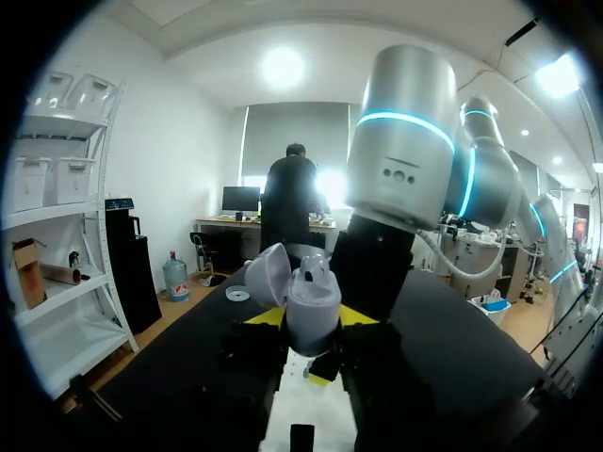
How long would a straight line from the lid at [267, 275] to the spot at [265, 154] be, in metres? approx. 2.858 metres
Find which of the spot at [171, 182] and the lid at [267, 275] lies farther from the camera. the spot at [171, 182]
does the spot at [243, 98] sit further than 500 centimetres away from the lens no
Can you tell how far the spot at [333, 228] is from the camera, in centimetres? approx. 198.3 centimetres
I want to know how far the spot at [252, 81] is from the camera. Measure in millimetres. approx. 1876 millimetres
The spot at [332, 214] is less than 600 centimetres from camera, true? yes
